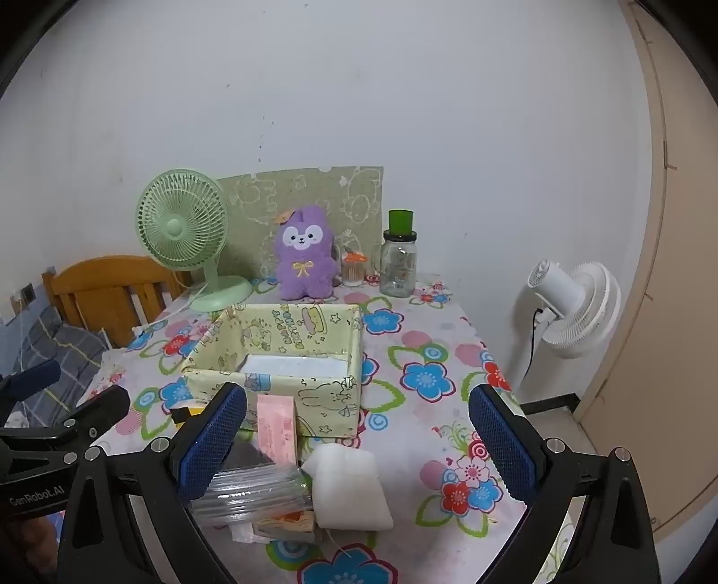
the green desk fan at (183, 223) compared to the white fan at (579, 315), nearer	the green desk fan
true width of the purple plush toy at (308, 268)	12.9 cm
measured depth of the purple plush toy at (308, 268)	58.5 cm
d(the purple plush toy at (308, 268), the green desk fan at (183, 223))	28.1 cm
